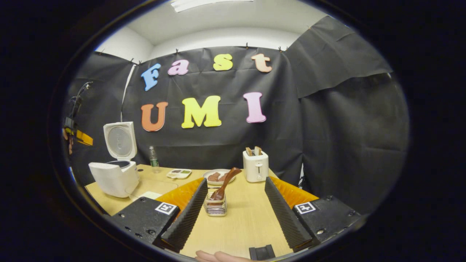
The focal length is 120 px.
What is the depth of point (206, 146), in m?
0.956
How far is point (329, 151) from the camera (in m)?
0.624
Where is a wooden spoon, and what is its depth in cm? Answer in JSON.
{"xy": [217, 195], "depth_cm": 33.0}
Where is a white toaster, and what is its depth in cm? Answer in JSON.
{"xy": [256, 162], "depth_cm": 56.9}
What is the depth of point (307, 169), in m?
0.851
